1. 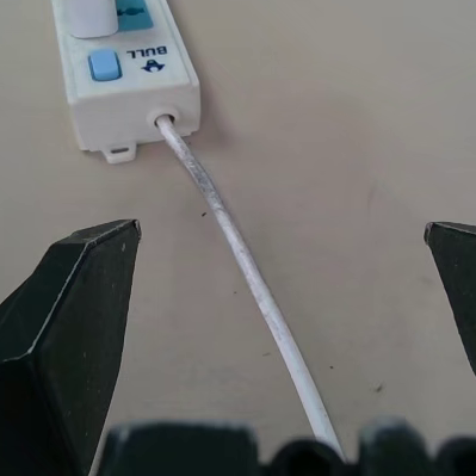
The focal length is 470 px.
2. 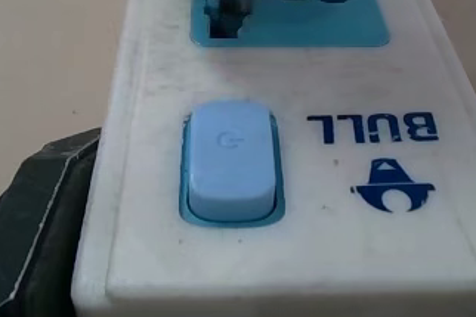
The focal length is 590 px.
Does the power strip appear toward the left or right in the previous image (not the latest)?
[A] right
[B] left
B
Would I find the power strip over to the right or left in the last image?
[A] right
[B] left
A
